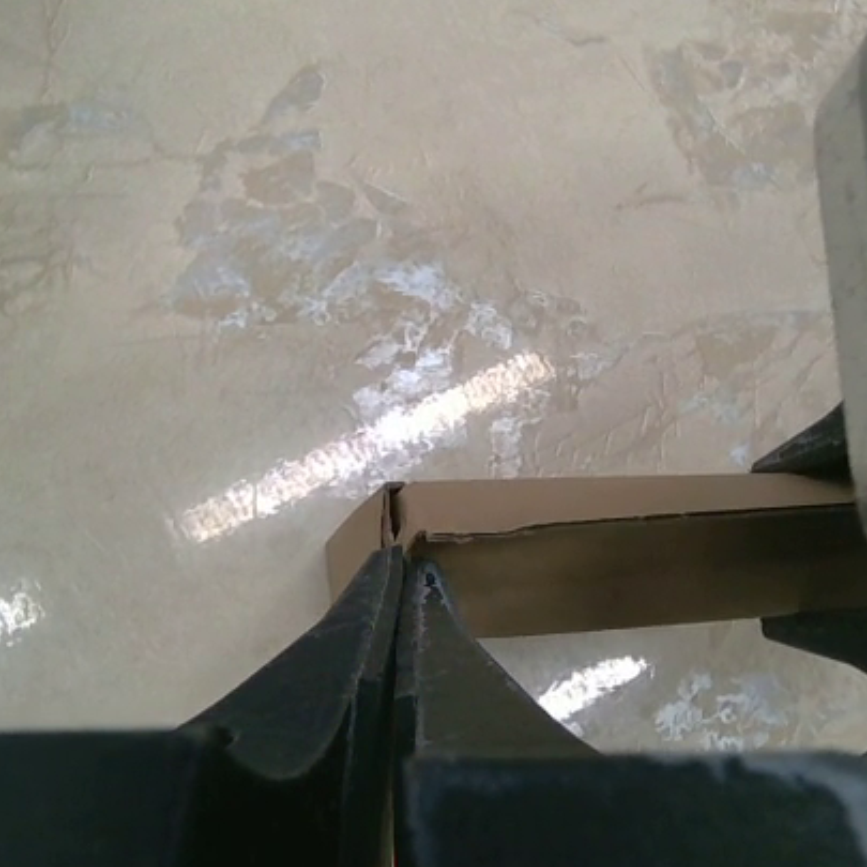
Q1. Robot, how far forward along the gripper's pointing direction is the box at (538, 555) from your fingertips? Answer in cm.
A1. 0.9 centimeters

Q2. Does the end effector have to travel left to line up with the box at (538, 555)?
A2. no

